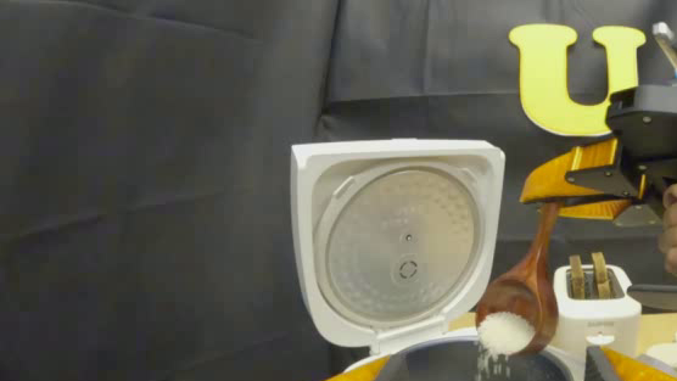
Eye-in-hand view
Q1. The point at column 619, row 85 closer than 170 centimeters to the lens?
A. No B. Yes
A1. B. Yes

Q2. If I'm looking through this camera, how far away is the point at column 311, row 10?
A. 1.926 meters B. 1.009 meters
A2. B. 1.009 meters

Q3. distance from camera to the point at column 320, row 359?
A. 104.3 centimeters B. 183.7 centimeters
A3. A. 104.3 centimeters

